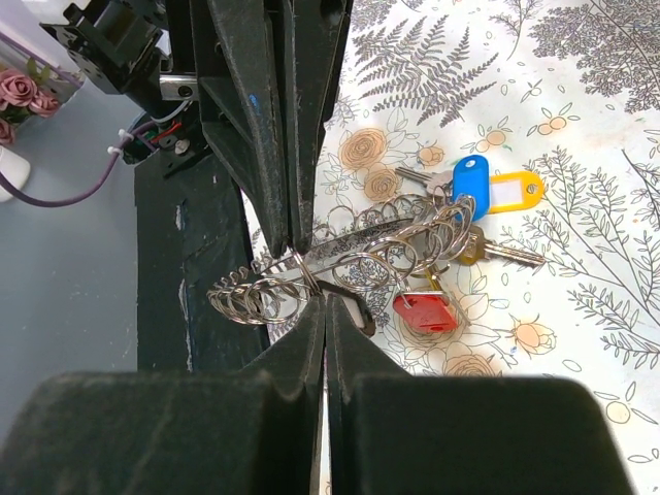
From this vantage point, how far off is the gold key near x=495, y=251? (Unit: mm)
It's about 236 millimetres away.
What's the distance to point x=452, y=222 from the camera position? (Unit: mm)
About 248 millimetres from the camera.
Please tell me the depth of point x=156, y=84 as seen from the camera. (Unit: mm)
Estimated at 417 millimetres.
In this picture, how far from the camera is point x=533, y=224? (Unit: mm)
Maybe 233 millimetres.
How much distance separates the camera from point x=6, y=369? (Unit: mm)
421 millimetres.
